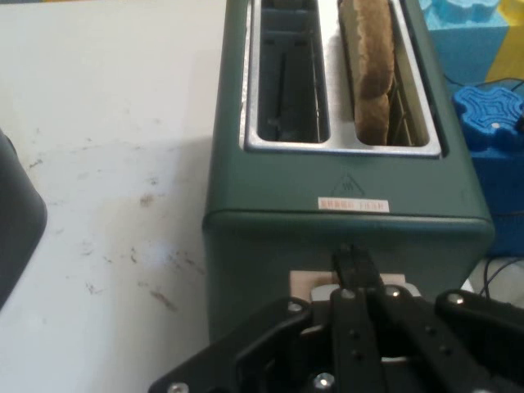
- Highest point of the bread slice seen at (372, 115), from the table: 16.9 centimetres
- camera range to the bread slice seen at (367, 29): 21.7 centimetres
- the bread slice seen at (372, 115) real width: 1.5 centimetres
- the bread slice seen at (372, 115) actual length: 2.2 centimetres
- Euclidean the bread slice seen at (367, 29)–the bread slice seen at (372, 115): 4.0 centimetres
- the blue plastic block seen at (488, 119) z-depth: 80.3 centimetres
